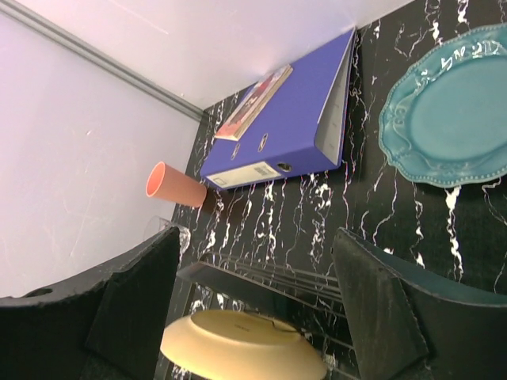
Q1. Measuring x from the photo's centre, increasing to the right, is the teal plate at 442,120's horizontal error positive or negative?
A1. positive

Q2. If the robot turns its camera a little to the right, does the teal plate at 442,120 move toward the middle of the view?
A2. yes

